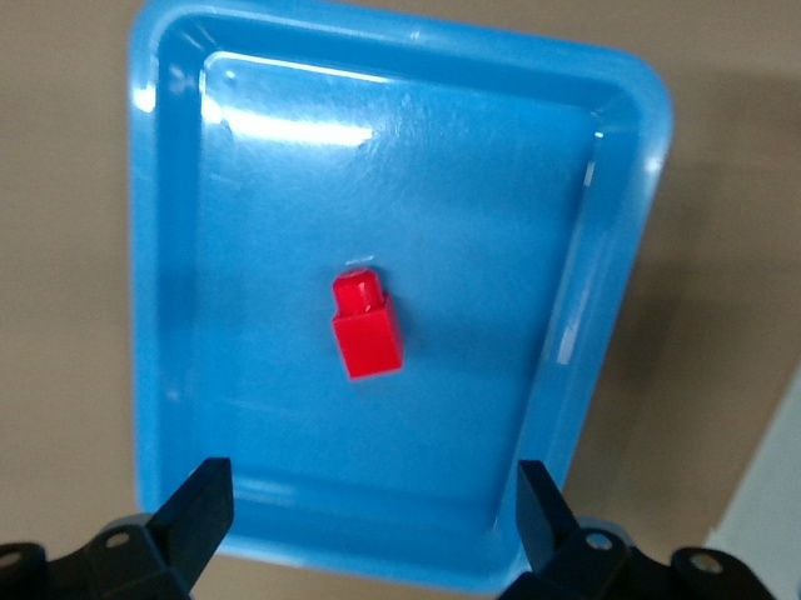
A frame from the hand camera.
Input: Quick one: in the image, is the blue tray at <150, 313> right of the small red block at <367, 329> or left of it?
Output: left
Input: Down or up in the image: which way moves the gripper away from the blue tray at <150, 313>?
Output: down
